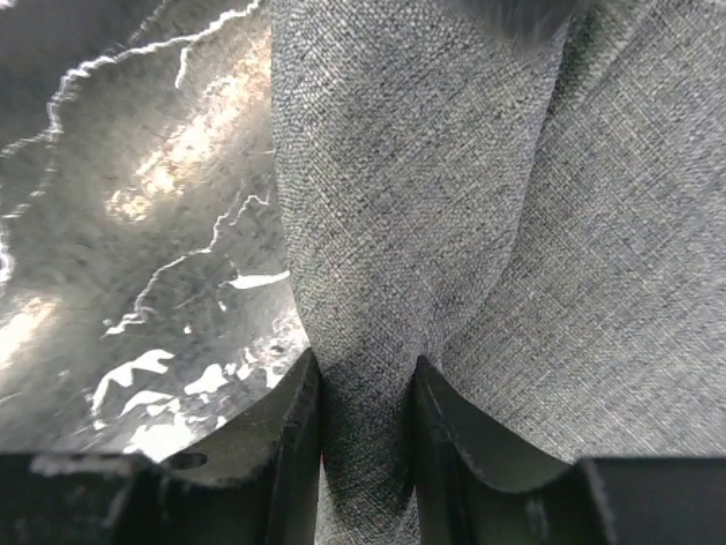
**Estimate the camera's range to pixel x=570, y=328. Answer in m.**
0.142 m.

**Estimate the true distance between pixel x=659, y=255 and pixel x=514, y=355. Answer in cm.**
4.5 cm.

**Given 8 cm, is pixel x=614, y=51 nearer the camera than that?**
No.

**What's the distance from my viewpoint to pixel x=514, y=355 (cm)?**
14.5 cm.

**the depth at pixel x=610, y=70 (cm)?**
12.3 cm.

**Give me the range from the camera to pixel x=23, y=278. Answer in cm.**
16.3 cm.

